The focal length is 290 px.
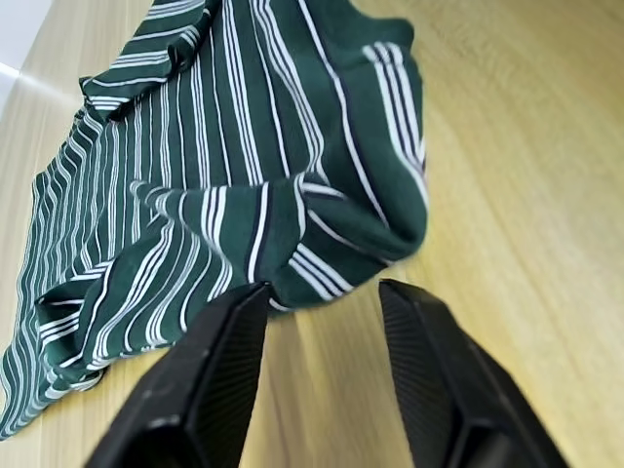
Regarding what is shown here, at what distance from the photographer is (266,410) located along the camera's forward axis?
126 millimetres

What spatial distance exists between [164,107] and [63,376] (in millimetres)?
199

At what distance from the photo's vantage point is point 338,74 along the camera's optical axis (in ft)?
0.41

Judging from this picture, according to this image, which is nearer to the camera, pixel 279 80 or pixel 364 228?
pixel 364 228

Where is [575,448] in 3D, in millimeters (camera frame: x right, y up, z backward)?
(71, -53, -79)

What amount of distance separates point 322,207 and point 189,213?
74mm

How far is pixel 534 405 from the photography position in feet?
0.28

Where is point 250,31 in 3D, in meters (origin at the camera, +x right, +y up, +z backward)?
(-0.040, 0.135, -0.179)

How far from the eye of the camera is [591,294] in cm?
8.4

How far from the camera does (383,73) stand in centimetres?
11.5

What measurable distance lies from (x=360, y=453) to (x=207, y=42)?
26.8 centimetres

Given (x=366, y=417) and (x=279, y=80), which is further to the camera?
(x=279, y=80)

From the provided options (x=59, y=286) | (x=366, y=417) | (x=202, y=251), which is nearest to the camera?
(x=366, y=417)

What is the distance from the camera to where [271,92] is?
15.5cm

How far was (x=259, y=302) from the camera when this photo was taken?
89mm

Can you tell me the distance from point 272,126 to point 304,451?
5.80 inches

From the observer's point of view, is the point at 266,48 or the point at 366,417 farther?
the point at 266,48

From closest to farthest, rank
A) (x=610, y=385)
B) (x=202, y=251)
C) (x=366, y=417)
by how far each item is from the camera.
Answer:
1. (x=610, y=385)
2. (x=366, y=417)
3. (x=202, y=251)

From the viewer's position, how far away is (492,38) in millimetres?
112

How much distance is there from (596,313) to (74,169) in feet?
1.34

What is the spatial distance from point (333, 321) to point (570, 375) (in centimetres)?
7.5

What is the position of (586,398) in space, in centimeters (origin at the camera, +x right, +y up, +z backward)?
(7.4, -4.0, -8.0)

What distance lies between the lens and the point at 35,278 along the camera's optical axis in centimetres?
29.3
